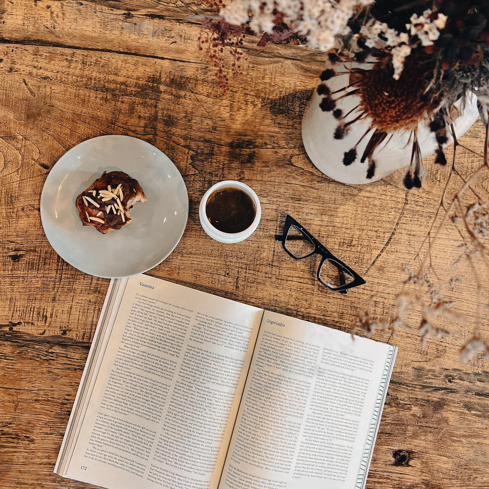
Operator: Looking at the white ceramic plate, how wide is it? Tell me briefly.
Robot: Close to 20.7 centimeters.
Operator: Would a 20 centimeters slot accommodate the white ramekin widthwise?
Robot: Yes
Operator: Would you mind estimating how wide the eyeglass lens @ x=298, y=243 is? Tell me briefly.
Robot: About 4.8 centimeters across.
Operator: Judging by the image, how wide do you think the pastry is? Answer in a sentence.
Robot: It's about 9.4 centimeters across.
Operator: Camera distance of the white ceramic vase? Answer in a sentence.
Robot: That's 75.9 centimeters.
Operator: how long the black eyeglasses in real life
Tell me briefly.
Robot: About 13.5 centimeters.
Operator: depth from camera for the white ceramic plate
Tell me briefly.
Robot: Close to 90.7 centimeters.
